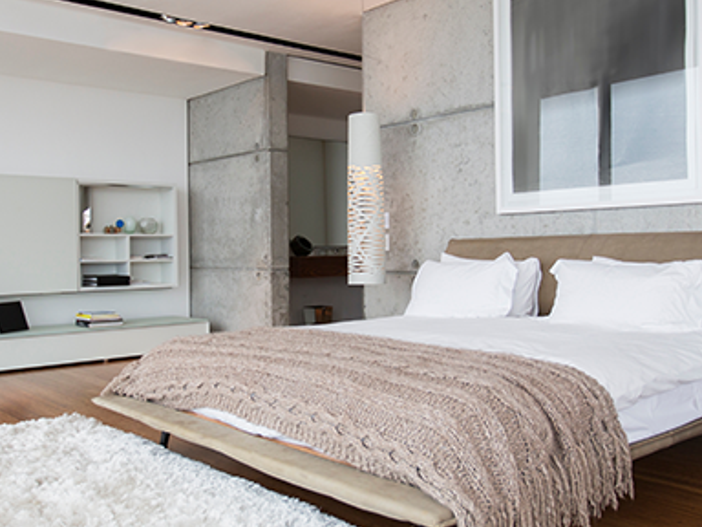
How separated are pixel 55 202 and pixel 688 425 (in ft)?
17.5

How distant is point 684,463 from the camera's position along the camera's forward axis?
3.19 meters

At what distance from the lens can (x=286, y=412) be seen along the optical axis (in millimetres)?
2419

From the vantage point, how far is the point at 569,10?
14.0ft

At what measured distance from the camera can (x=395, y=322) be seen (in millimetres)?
3816

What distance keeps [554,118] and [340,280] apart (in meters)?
4.73

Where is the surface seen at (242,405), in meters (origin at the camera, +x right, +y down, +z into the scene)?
(-0.38, 0.50, 2.62)

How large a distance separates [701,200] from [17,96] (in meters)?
5.57

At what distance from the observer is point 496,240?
4.59 m

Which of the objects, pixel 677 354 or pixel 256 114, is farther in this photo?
pixel 256 114

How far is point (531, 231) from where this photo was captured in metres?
4.50

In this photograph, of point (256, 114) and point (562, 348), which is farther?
point (256, 114)

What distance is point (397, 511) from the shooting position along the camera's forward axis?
1.90m

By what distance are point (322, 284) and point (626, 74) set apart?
5.19m

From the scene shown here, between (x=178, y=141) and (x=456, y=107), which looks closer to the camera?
(x=456, y=107)

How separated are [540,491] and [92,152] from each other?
596 cm

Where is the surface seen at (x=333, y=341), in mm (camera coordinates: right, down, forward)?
(-72, 325, 3102)

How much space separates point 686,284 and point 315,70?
4.56m

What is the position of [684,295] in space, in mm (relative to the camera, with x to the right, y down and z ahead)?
(1502, 143, 3294)

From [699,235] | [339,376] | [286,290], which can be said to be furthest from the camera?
[286,290]

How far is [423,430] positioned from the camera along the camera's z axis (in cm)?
199

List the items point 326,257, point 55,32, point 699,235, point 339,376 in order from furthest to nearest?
point 326,257 > point 55,32 > point 699,235 > point 339,376

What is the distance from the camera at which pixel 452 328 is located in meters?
3.49
